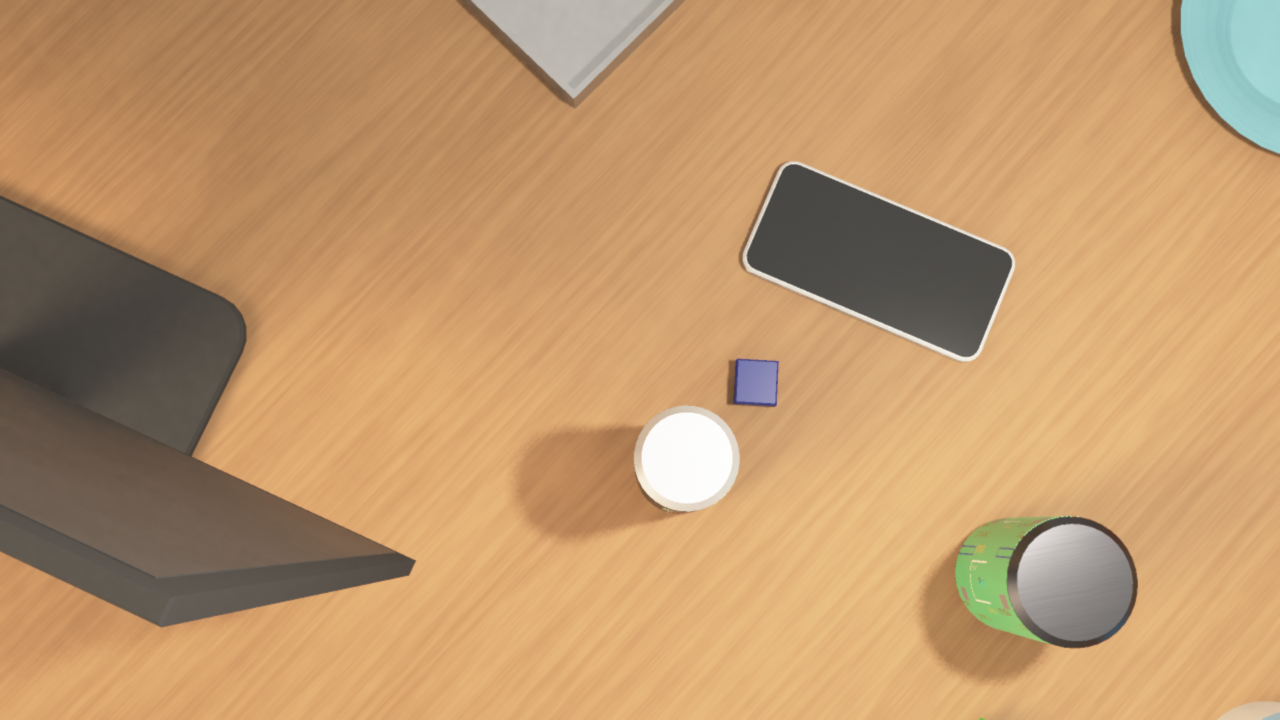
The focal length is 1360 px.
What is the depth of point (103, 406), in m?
0.805
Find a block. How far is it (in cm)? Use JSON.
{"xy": [756, 382], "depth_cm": 80.3}
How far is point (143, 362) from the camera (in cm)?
80.8
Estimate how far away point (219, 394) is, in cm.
80.9
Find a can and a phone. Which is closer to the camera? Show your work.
Can: at (1048, 579), depth ≈ 68.1 cm
Phone: at (879, 261), depth ≈ 81.7 cm
Comparison: 68.1 < 81.7
Closer to the camera: can
